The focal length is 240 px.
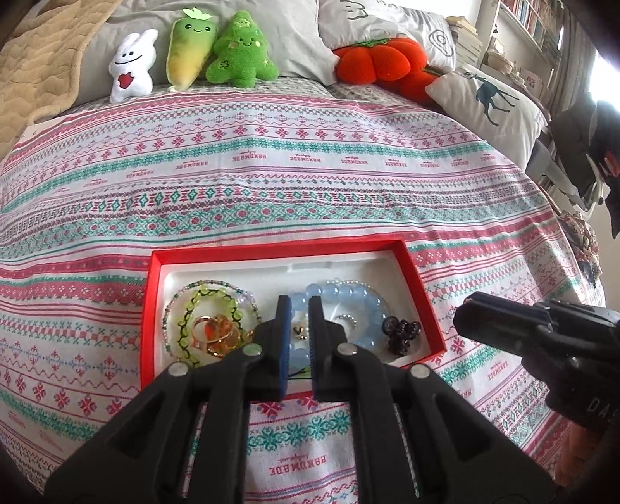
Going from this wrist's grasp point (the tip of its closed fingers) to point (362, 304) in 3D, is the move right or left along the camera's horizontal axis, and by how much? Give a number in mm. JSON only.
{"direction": "right", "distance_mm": 42}

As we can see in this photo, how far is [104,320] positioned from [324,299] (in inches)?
6.79

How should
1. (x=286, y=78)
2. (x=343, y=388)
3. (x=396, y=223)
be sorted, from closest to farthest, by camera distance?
(x=343, y=388) < (x=396, y=223) < (x=286, y=78)

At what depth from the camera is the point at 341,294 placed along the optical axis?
5.94 inches

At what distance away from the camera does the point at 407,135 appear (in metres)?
0.357

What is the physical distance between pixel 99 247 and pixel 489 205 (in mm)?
536

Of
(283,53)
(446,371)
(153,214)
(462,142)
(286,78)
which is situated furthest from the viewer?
(286,78)

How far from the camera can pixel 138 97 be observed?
347mm

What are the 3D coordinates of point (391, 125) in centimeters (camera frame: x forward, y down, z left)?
(36.3, -21.0, -16.2)

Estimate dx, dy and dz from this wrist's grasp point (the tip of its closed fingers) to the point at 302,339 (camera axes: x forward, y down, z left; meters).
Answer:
(0.003, 0.021, -0.002)

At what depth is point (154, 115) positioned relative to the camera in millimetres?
267

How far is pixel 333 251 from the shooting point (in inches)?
6.45

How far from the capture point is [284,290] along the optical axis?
15.1 cm

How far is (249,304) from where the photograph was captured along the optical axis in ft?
0.462

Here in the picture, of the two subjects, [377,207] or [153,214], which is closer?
[153,214]

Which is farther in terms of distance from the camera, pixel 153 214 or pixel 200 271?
pixel 153 214

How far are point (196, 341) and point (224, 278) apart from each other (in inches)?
1.74

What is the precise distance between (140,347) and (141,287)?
0.278 feet

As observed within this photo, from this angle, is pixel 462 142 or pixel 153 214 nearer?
pixel 153 214

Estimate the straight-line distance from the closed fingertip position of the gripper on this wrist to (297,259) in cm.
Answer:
3.8

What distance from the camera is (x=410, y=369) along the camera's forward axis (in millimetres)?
65

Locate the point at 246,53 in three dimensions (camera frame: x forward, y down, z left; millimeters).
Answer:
(376, -403, 113)

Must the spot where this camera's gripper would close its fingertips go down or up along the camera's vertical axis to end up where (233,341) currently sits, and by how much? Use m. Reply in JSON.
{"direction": "down", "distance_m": 0.020}

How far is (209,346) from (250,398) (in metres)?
0.068

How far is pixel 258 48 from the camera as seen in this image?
380 mm

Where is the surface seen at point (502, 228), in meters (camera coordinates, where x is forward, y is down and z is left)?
(0.283, -0.025, -0.330)

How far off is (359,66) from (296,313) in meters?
0.707
